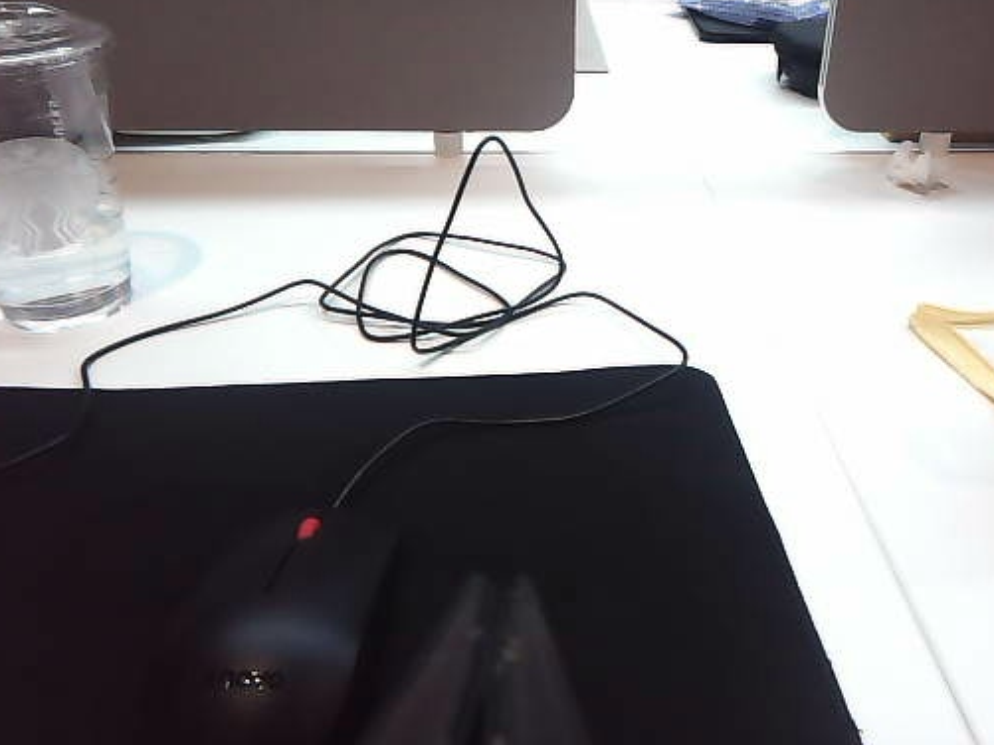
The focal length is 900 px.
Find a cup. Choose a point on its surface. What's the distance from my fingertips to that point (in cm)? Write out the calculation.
Where the fingertips would meet: at (503, 617), depth ~ 9.6 cm
Cup: at (28, 141), depth ~ 42.4 cm
Ahead = object depth - fingertip depth = 42.4 - 9.6 = 32.8 cm
Right of the fingertips ~ -25.3 cm
Down from the fingertips ~ -9.6 cm
Straight-line distance = sqrt(ahead**2 + right**2 + down**2) = sqrt(32.8**2 + (-25.3)**2 + (-9.6)**2) = 42.5 cm
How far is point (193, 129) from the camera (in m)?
0.70
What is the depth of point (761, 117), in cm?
83.2
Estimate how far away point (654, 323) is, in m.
0.49
